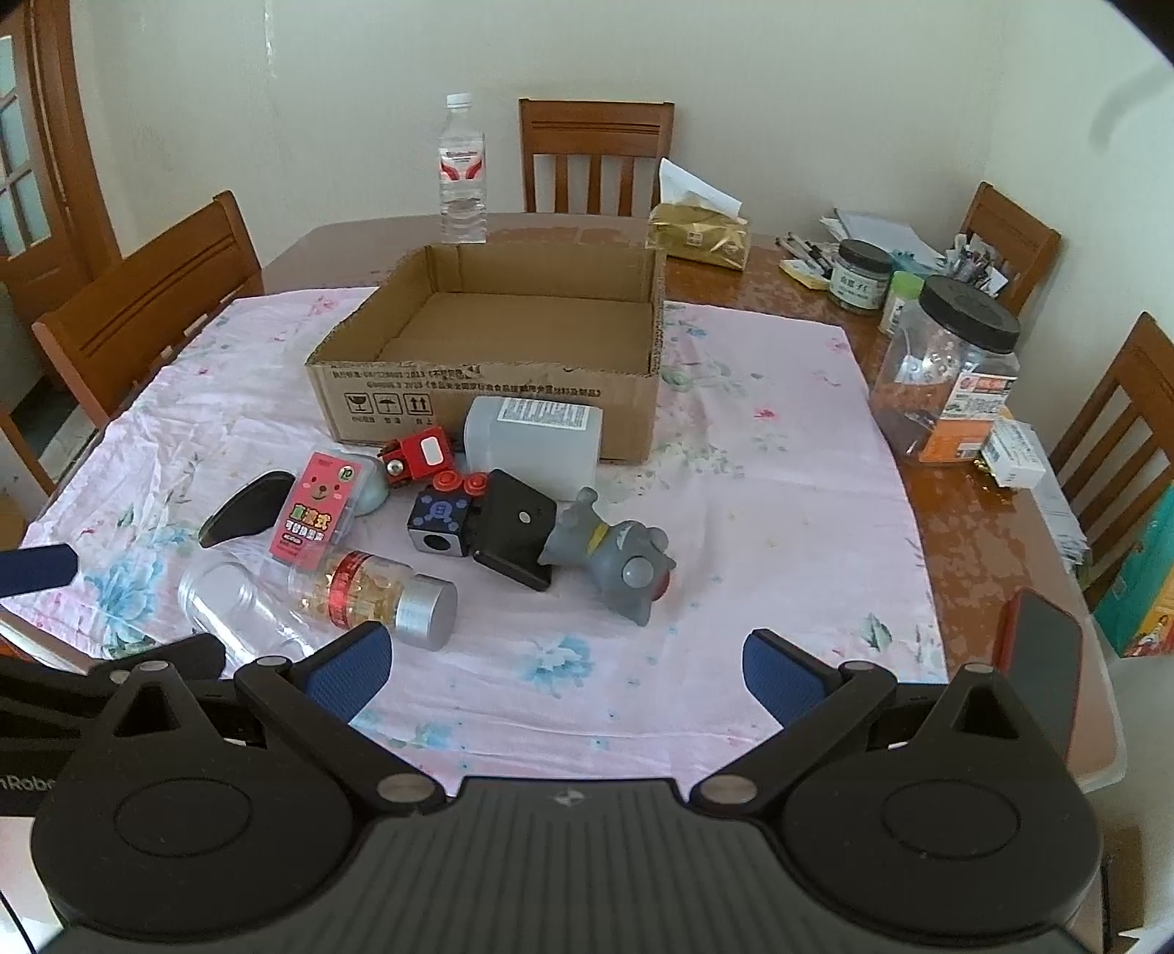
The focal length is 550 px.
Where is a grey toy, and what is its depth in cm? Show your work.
Location: (625, 558)
Edges: (556, 522), (666, 587)
Size in pixels = √((666 - 556)² + (587 - 522)²) = 128 px
True size ≈ 7.1 cm
Distance from the camera = focal length × true size / size in pixels = 550 × 7.1 / 128 = 30.5 cm
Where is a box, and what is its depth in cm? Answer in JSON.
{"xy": [695, 233], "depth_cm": 62.2}
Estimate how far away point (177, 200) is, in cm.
131.0
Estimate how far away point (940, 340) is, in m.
0.332
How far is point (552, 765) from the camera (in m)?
0.250
